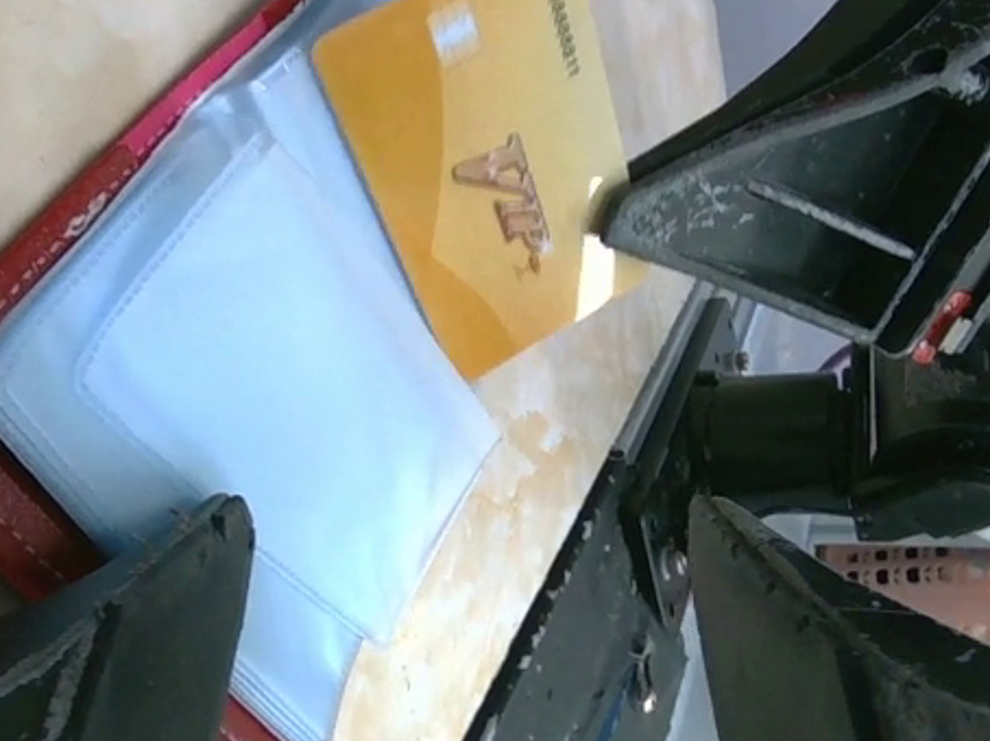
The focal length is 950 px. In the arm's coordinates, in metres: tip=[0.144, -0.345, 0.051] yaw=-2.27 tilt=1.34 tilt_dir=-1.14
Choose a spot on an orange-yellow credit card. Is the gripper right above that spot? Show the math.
Orange-yellow credit card: pixel (496, 155)
Going straight down, the gripper lands at: (298, 523)
Offset right in the image ≈ 0.025 m
Offset up in the image ≈ 0.075 m
Image right, in the arm's axes = (cos(yaw), sin(yaw)) = (cos(-2.27), sin(-2.27)) = (-0.644, -0.765)
Image up, in the arm's axes = (-sin(yaw), cos(yaw)) = (0.765, -0.644)
Move = offset right * image right + offset up * image up = 0.025 * (-0.644, -0.765) + 0.075 * (0.765, -0.644) = (0.041, -0.067) m
Target = tip + move = (0.144, -0.345) + (0.041, -0.067) = (0.185, -0.412) m
Length of the move = sqrt(0.041^2 + (-0.067)^2) = 0.079 m
Lined up (within 0.02 m)? 0.079 >= 0.02, so no
